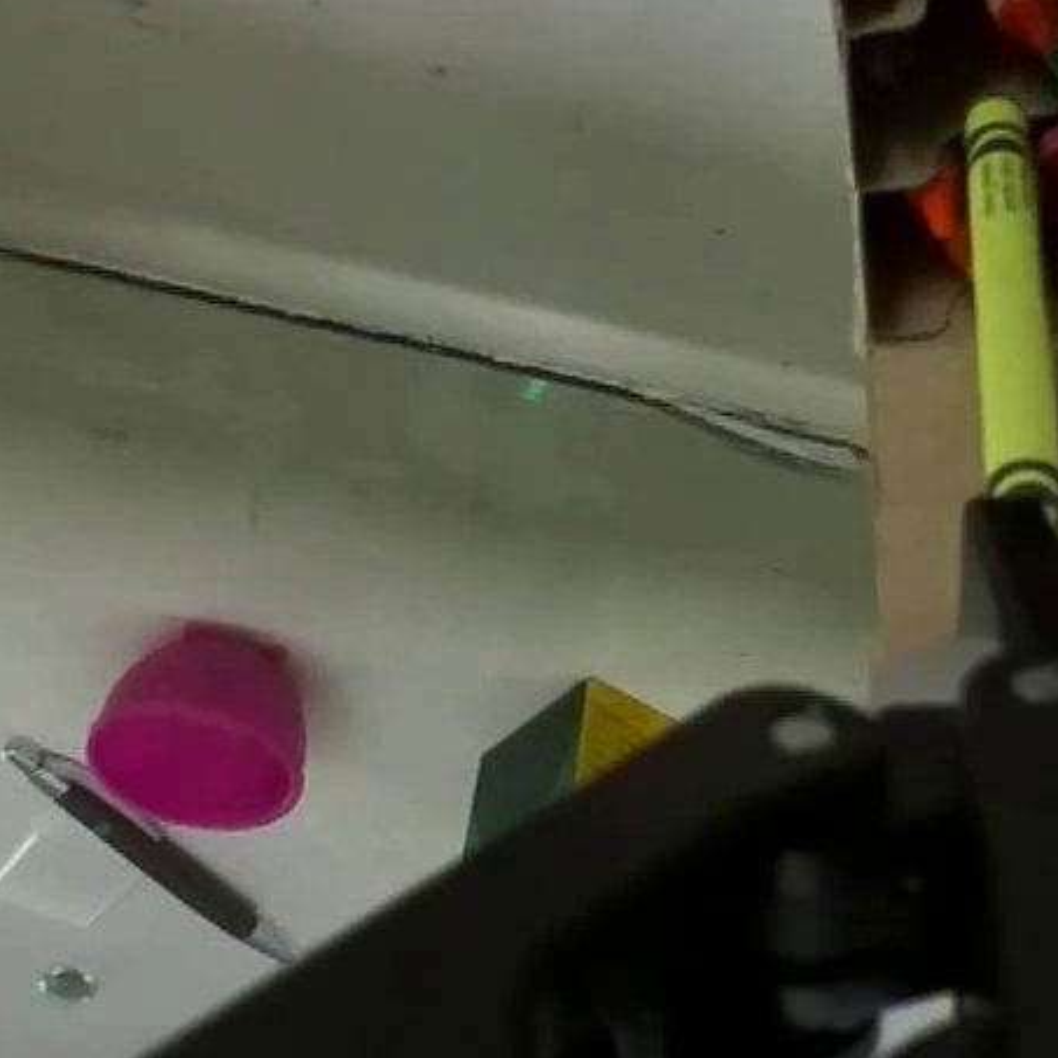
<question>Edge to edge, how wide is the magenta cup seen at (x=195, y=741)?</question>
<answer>0.054 m</answer>
